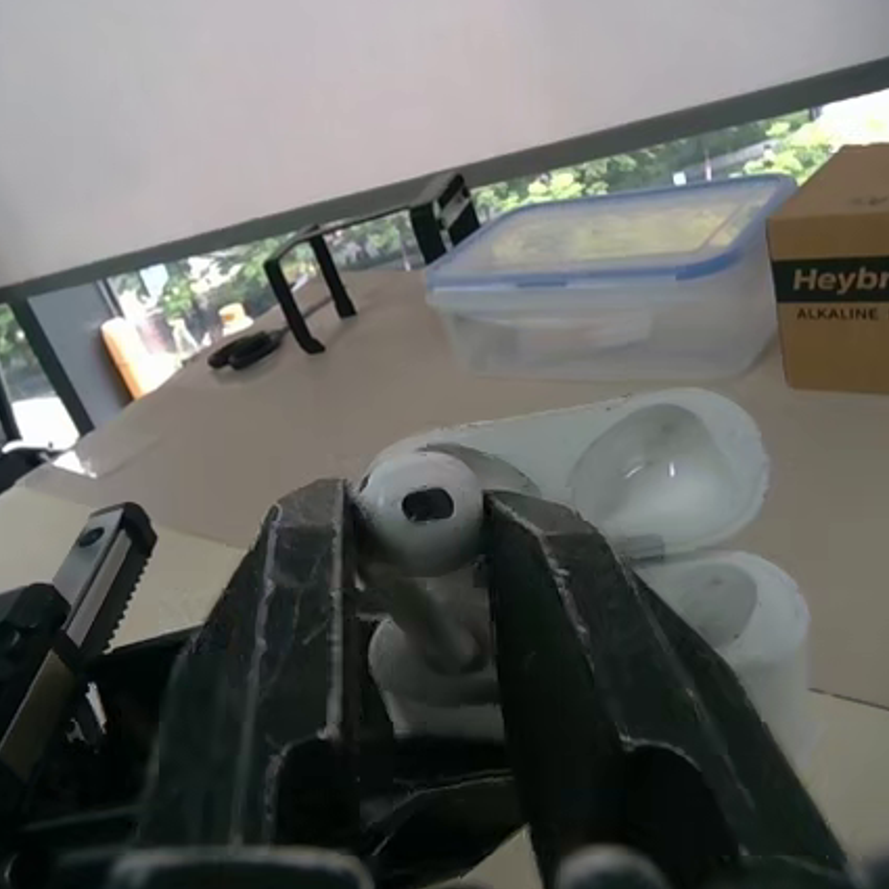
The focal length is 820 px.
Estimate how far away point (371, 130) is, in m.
0.92
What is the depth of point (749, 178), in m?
0.46
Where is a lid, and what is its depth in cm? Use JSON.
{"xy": [674, 233], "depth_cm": 43.7}
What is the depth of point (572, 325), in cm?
45.3
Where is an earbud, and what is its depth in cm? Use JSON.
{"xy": [423, 505], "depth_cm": 9.5}
